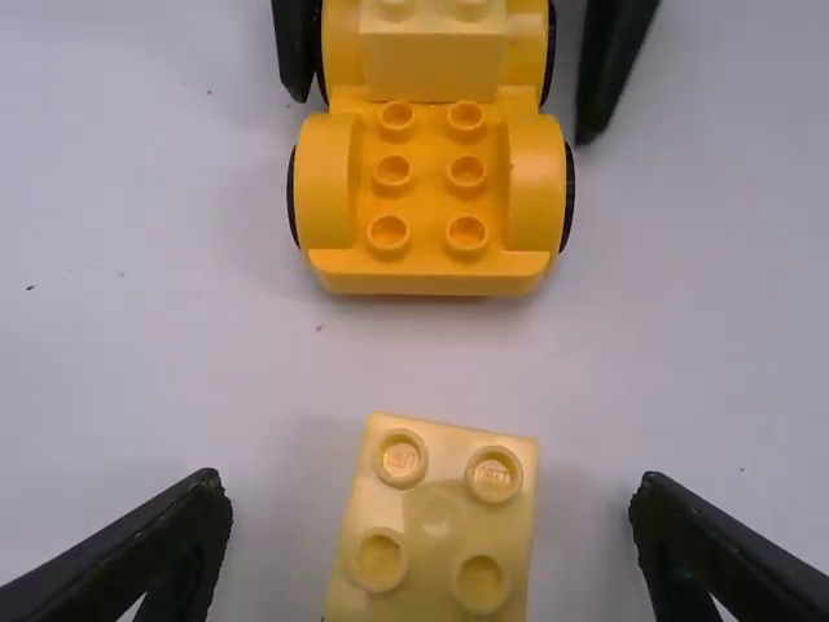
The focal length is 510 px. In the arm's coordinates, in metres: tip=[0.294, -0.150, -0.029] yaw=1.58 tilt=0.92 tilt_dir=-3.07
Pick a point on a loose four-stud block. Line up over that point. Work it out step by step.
Loose four-stud block: at (442, 512)
Where the gripper would land: (428, 499)
Error right in the image ~ 0.003 m
Error up in the image ~ -0.003 m
Image right, in the arm's axes = (cos(yaw), sin(yaw)) = (cos(1.58), sin(1.58)) = (-0.009, 1.000)
Image up, in the arm's axes = (-sin(yaw), cos(yaw)) = (-1.000, -0.009)
Move = error right * image right + error up * image up = 0.003 * (-0.009, 1.000) + (-0.003) * (-1.000, -0.009) = (0.003, 0.003) m
Target = tip + move = (0.294, -0.150) + (0.003, 0.003) = (0.297, -0.147) m
Distance to move = sqrt(0.003**2 + 0.003**2) = 0.004 m
Lined up already (within 0.02 m)? 0.004 < 0.02, so yes
